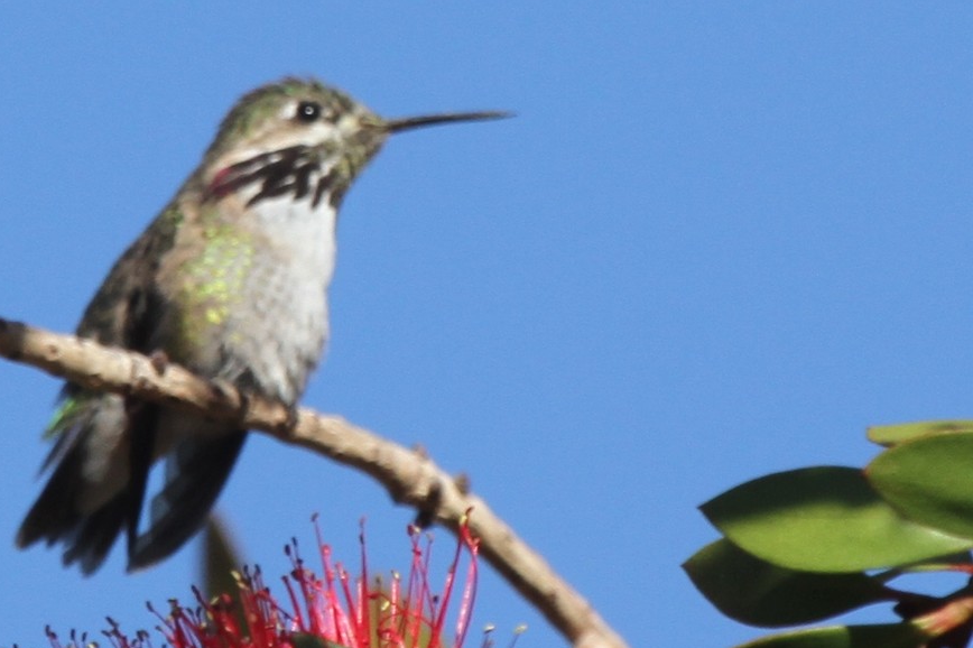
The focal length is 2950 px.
Operator: Would you mind estimating how wide the hummingbird at <211, 316> is?
1: 2.9 centimetres
2: 4.9 centimetres
Robot: 1
